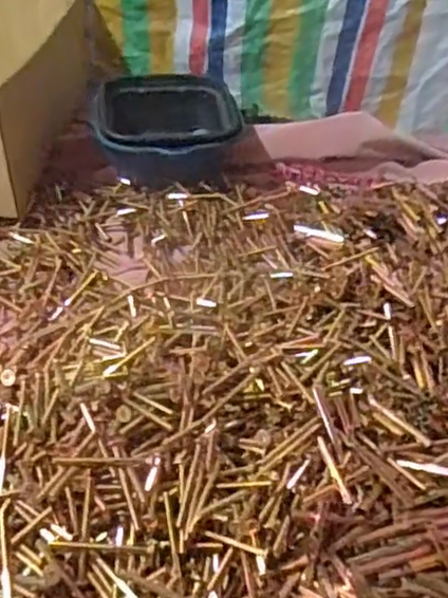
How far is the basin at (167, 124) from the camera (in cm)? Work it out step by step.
Edge pixels: (91, 126), (244, 126)
Actual size ~ 20.2 cm
Size in the image = 244 - 91 = 153 px
Focal length ~ 670 px
Distance = focal length * actual size / size in the image = 670 * 20.2 / 153 = 88.5 cm
